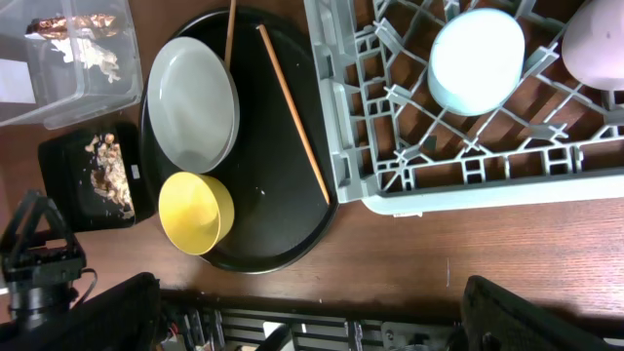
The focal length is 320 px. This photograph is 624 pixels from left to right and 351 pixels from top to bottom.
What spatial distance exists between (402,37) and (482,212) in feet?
0.655

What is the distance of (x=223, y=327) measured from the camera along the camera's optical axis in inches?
19.33

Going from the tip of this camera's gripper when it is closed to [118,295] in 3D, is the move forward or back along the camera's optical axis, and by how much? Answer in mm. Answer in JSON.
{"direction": "back", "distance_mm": 18}

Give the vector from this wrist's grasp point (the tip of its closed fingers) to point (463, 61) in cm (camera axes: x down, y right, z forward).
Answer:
(-11.2, 10.7, 12.2)

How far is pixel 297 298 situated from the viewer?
0.445m

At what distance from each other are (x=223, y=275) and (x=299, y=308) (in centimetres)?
14.0

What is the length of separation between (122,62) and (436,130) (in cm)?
48.0

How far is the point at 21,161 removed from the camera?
0.753m

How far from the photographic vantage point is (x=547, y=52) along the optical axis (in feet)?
0.682

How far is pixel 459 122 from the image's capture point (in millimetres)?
317

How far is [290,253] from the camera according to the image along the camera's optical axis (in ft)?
1.412

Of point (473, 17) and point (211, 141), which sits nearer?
point (473, 17)

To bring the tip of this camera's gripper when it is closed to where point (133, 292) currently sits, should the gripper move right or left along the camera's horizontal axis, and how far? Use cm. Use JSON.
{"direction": "left", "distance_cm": 4.6}

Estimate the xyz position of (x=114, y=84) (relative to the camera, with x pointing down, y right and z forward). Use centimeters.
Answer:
(-13.9, -30.1, 48.6)

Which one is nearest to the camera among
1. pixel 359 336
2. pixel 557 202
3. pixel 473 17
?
pixel 473 17

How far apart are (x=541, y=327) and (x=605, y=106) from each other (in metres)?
0.291

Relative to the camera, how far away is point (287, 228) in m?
0.434

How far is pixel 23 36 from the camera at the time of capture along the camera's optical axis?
0.617 m

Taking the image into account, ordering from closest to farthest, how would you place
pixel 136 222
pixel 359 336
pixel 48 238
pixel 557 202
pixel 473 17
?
pixel 473 17 < pixel 557 202 < pixel 359 336 < pixel 48 238 < pixel 136 222

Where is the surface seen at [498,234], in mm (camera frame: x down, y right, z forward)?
(61, 194, 321)

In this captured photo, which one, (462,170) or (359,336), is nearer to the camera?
(462,170)

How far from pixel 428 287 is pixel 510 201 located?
5.38 inches

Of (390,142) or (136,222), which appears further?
(136,222)

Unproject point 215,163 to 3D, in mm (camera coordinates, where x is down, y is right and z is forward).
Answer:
(-15, -129, 439)

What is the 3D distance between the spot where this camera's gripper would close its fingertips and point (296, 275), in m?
0.361

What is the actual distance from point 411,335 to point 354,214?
14.8 centimetres

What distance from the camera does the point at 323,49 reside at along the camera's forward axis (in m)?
0.282
